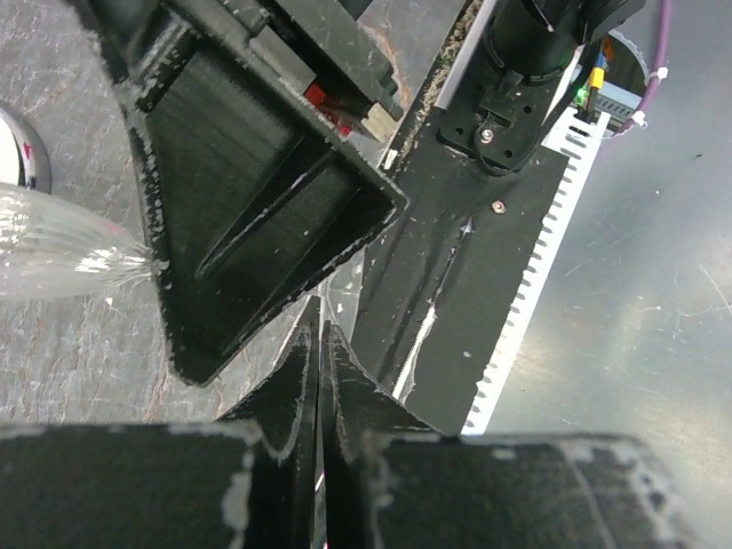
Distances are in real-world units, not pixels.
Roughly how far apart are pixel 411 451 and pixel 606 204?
40.0 cm

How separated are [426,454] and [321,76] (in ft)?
0.388

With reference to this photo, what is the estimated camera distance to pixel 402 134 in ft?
1.253

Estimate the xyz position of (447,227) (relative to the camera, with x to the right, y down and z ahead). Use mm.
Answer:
(59, -35, 370)

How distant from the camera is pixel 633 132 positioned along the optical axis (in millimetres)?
399

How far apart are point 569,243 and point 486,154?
0.089 metres

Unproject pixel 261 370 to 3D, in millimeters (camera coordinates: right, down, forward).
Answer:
(-73, 66, 340)

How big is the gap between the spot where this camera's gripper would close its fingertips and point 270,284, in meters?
0.026

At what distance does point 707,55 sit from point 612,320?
0.776 feet

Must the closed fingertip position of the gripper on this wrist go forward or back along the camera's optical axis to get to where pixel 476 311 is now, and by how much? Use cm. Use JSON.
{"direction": "forward", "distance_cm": 21.1}

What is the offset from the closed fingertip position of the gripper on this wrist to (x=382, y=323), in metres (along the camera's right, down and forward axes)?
(0.025, 0.015, 0.204)

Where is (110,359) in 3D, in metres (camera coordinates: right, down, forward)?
(-0.177, 0.059, 0.329)

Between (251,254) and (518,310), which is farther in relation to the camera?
(518,310)

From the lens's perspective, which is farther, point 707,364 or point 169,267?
point 707,364

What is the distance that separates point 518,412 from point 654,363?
106 mm

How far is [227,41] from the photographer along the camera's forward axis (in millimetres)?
94

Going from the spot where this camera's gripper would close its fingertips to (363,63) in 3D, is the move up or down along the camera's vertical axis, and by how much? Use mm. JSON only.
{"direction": "up", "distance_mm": 71}

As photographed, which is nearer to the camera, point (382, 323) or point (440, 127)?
point (382, 323)

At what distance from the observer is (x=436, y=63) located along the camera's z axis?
395mm

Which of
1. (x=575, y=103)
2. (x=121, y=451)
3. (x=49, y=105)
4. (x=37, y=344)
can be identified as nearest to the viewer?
(x=121, y=451)

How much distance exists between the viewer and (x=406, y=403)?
1.124 feet

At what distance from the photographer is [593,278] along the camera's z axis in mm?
374

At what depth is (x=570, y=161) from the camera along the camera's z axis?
38.9 centimetres

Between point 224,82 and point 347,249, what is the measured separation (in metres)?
0.049

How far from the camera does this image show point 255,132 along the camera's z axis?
0.114 m

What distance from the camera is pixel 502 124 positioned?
1.240 ft

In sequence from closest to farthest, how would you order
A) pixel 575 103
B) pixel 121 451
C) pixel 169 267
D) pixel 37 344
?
pixel 121 451 < pixel 169 267 < pixel 37 344 < pixel 575 103
